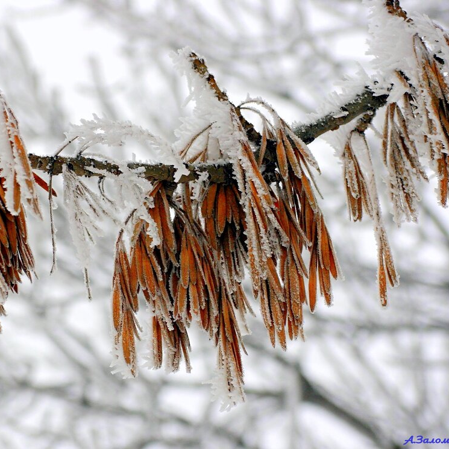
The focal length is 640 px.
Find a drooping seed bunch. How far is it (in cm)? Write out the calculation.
Position in the image: (226, 244)
Edge pixels: (171, 369), (281, 120)
Apparent span = sqrt((281 - 171)^2 + (369 - 120)^2) = 272 px
True span: about 15.0 cm
Depth = focal length * true span / apparent span = 640 * 15.0 / 272 = 35.3 cm
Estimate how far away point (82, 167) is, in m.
0.330
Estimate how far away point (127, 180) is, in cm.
34.0
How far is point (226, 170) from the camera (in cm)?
35.0
